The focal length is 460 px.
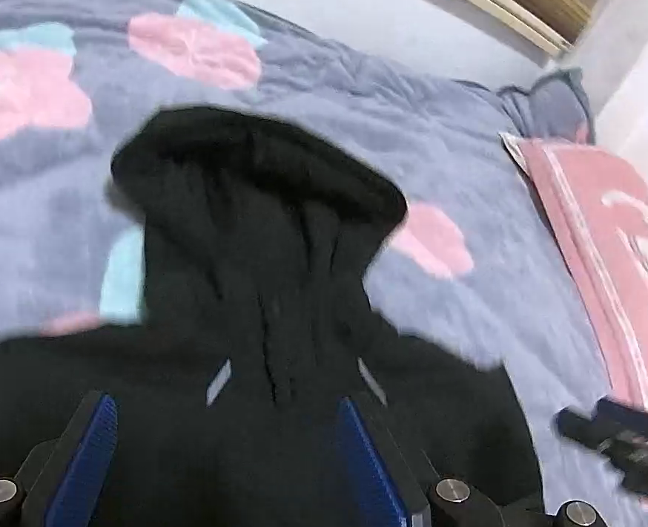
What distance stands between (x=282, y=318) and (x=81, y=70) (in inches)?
15.70

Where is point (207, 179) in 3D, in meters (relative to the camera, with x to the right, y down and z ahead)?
(-0.105, -0.077, 0.410)

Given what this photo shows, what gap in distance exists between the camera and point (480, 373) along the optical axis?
44.3 centimetres

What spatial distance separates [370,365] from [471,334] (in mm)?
181

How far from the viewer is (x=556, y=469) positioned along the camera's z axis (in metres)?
0.436

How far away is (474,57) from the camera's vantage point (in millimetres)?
918

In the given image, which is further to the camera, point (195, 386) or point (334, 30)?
point (334, 30)

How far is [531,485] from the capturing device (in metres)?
0.371

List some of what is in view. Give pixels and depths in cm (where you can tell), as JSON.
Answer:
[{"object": "pink pillow", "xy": [635, 283]}, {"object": "black jacket", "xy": [242, 439], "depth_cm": 29.1}]

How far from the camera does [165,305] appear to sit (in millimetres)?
312

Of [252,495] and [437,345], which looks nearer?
[252,495]

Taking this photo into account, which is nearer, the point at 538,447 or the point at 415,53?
the point at 538,447

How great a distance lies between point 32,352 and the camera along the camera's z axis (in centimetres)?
24.6

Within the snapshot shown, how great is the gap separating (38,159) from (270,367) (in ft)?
0.954

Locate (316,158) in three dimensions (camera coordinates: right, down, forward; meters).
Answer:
(-0.005, -0.096, 0.419)

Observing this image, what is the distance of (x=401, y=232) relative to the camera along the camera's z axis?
22.08 inches

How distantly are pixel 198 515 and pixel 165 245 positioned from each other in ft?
0.684

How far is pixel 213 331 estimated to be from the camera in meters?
0.322
